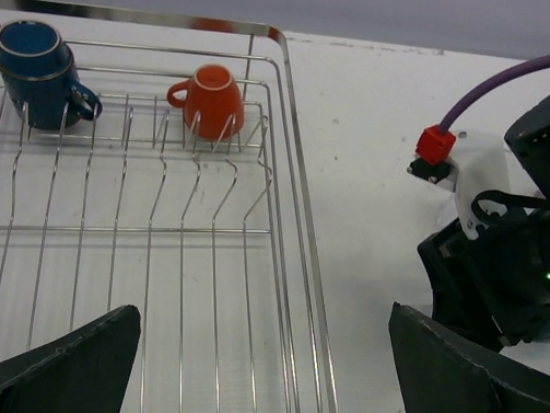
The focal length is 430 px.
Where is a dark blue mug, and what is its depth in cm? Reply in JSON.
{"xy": [35, 65], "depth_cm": 36.3}
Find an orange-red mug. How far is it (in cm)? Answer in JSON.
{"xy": [213, 95], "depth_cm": 41.4}
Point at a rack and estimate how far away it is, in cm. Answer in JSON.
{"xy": [89, 218], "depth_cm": 42.1}
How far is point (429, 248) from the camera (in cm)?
30.9
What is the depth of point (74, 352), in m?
0.113
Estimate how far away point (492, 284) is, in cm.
29.4
